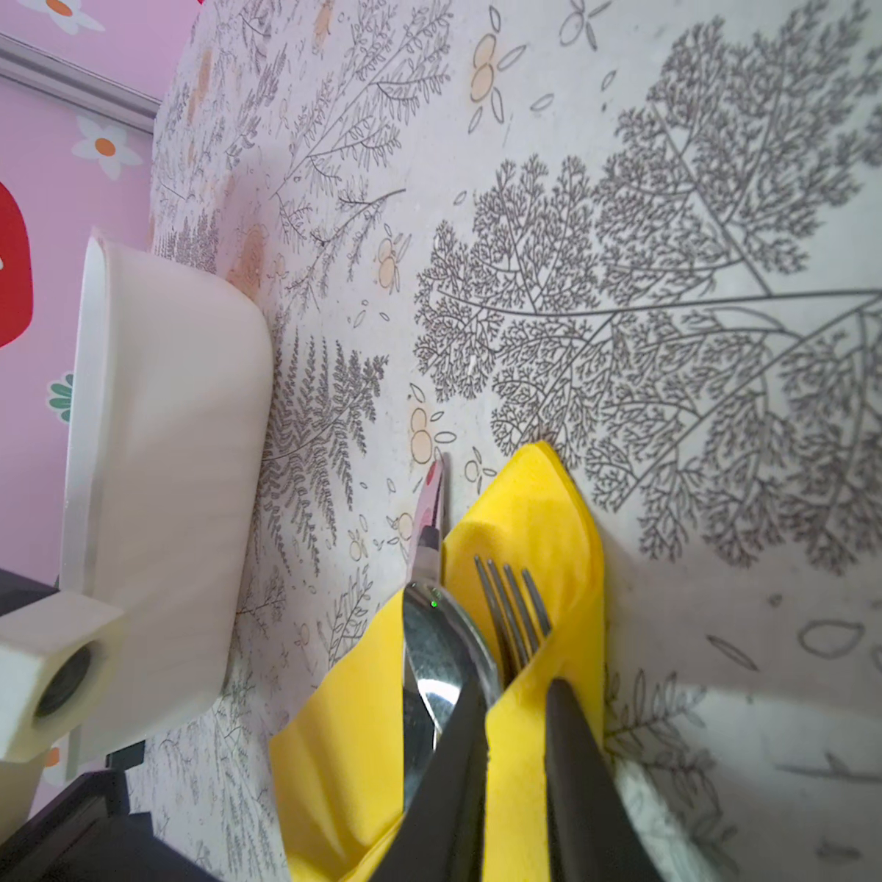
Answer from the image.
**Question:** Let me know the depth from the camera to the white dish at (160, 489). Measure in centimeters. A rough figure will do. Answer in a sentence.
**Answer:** The camera sees the white dish at (160, 489) at a depth of 21 centimeters.

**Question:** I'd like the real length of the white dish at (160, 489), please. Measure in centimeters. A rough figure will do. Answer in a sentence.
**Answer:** The actual length of the white dish at (160, 489) is close to 21 centimeters.

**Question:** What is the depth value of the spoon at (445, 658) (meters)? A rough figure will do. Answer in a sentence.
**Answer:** The distance between the lens and the spoon at (445, 658) is 0.11 meters.

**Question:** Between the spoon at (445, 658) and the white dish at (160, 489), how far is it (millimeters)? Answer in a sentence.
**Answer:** The white dish at (160, 489) and the spoon at (445, 658) are 167 millimeters apart.

